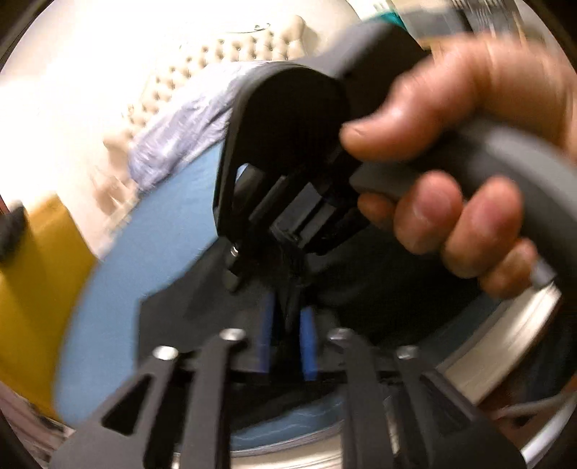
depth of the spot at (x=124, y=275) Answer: The spot at (x=124, y=275) sits about 482 millimetres away.
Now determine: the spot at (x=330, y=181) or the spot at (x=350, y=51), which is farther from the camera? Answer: The spot at (x=330, y=181) is more distant.
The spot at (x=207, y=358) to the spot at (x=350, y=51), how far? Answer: I get 126 millimetres.
